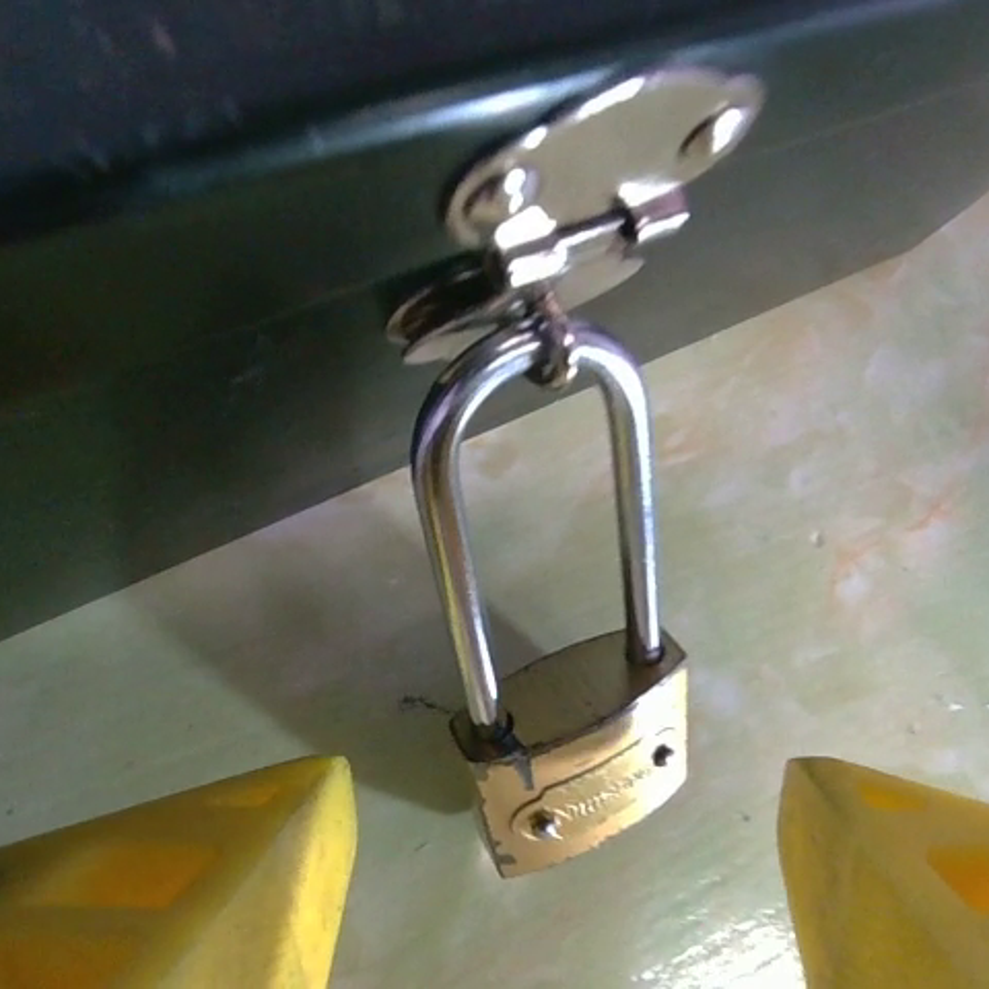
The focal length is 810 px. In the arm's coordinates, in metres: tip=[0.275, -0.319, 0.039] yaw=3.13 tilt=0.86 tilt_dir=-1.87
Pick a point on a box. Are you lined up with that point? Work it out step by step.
Box: at (143, 415)
Where the gripper would land if lowered vertically: (565, 747)
Gap right in the image ≈ -0.044 m
Gap up in the image ≈ 0.023 m
Image right, in the arm's axes = (cos(yaw), sin(yaw)) = (cos(3.13), sin(3.13)) = (-1.000, 0.012)
Image up, in the arm's axes = (-sin(yaw), cos(yaw)) = (-0.012, -1.000)
Move = gap right * image right + gap up * image up = -0.044 * (-1.000, 0.012) + 0.023 * (-0.012, -1.000) = (0.044, -0.024) m
Goal = tip + move = (0.275, -0.319) + (0.044, -0.024) = (0.319, -0.343) m
Distance to move = sqrt(0.044^2 + (-0.024)^2) = 0.050 m
Lined up (within 0.02 m)? 0.050 >= 0.02, so no
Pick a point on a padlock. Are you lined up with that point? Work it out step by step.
Padlock: at (571, 753)
Where the gripper would land if lowered vertically: (565, 747)
Gap right in the image ≈ 0.000 m
Gap up in the image ≈ 0.000 m
Image right, in the arm's axes = (cos(yaw), sin(yaw)) = (cos(3.13), sin(3.13)) = (-1.000, 0.012)
Image up, in the arm's axes = (-sin(yaw), cos(yaw)) = (-0.012, -1.000)
Move = gap right * image right + gap up * image up = 0.000 * (-1.000, 0.012) + 0.000 * (-0.012, -1.000) = (0.000, 0.000) m
Goal = tip + move = (0.275, -0.319) + (0.000, 0.000) = (0.275, -0.319) m
Distance to move = sqrt(0.000^2 + 0.000^2) = 0.000 m
Lined up (within 0.02 m)? 0.000 < 0.02, so yes
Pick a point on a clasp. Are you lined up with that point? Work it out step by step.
Clasp: at (588, 186)
Where the gripper would land if lowered vertically: (565, 747)
Gap right in the image ≈ -0.015 m (measured in the arm's xy plane; from this camera angle, the point appears right of the landing spot)
Gap up in the image ≈ 0.035 m
Image right, in the arm's axes = (cos(yaw), sin(yaw)) = (cos(3.13), sin(3.13)) = (-1.000, 0.012)
Image up, in the arm's axes = (-sin(yaw), cos(yaw)) = (-0.012, -1.000)
Move = gap right * image right + gap up * image up = -0.015 * (-1.000, 0.012) + 0.035 * (-0.012, -1.000) = (0.015, -0.035) m
Goal = tip + move = (0.275, -0.319) + (0.015, -0.035) = (0.290, -0.354) m
Distance to move = sqrt(0.015^2 + (-0.035)^2) = 0.038 m
Lined up (within 0.02 m)? 0.038 >= 0.02, so no
